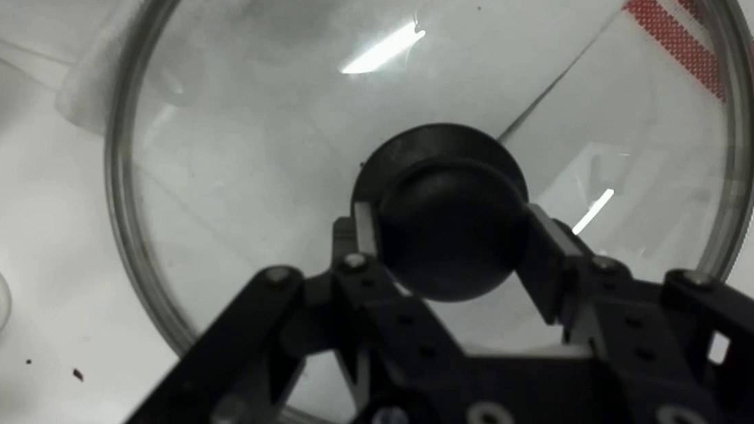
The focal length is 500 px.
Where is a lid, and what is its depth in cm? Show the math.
Position in the image: (322, 40)
Edge pixels: (106, 154), (752, 64)
Apparent size = sqrt((752 - 106)^2 + (154 - 64)^2) = 652 px
Actual size: about 24.7 cm
Depth = focal length * actual size / apparent size = 500 * 24.7 / 652 = 18.9 cm
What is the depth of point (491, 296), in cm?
21.8
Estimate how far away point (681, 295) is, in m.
0.115
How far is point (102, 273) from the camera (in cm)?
22.0
